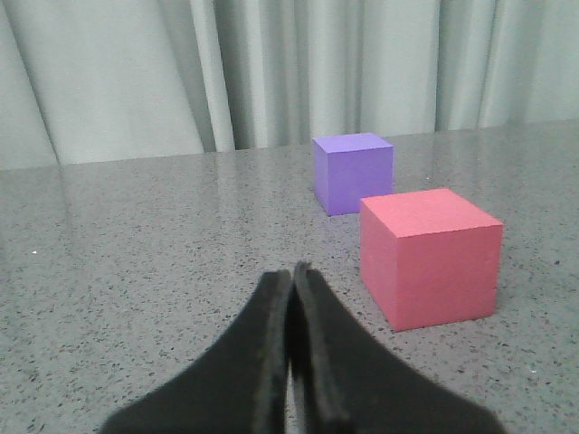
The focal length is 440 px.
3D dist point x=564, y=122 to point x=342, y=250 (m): 0.535
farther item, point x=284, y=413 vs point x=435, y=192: point x=435, y=192
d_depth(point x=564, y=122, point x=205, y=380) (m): 0.616
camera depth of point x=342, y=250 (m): 0.340
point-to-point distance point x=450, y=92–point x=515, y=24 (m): 0.125
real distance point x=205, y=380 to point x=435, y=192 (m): 0.241
